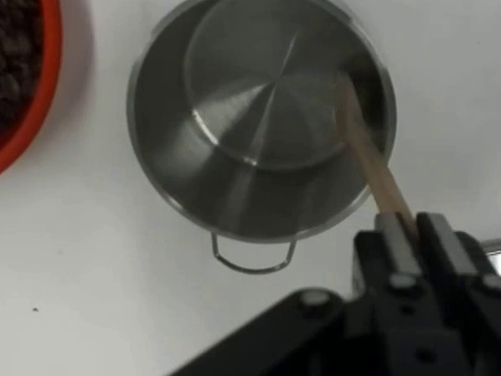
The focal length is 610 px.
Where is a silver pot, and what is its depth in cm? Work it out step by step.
Position in the image: (238, 206)
Edge pixels: (136, 157), (359, 31)
Size in pixels = √((359 - 136)² + (157 - 31)²) = 256 px
Real size ≈ 10.4 cm
Depth = focal length · real size / size in pixels = 610 · 10.4 / 256 = 24.8 cm
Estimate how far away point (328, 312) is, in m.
0.115
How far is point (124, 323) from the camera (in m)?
0.345
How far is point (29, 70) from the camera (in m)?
0.265
